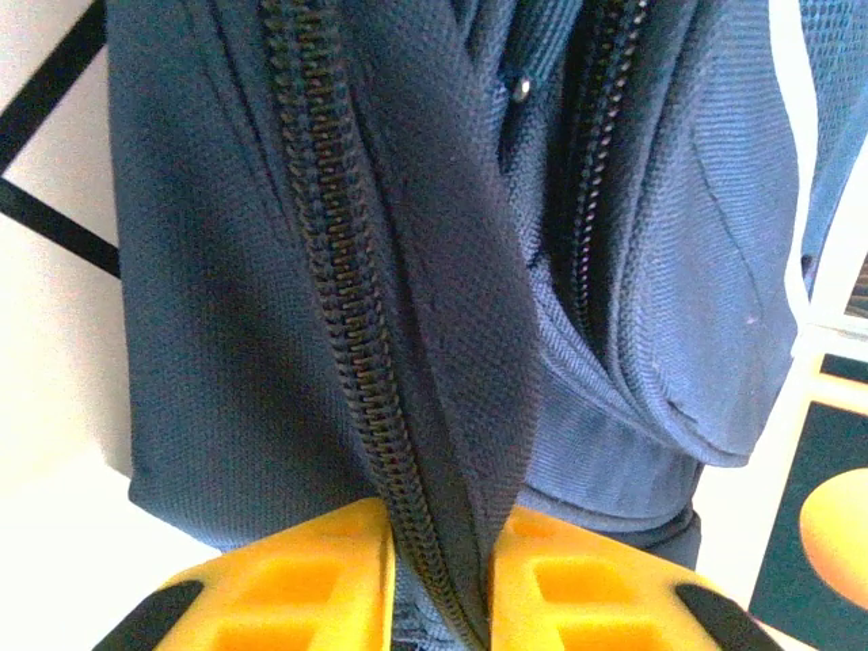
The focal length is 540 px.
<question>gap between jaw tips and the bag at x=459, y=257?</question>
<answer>Approx. 4.9 centimeters</answer>
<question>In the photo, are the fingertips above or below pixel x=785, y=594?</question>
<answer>Above</answer>
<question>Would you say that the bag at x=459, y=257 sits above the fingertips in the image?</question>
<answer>Yes</answer>
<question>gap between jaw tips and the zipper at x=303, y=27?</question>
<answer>Approx. 7.8 centimeters</answer>
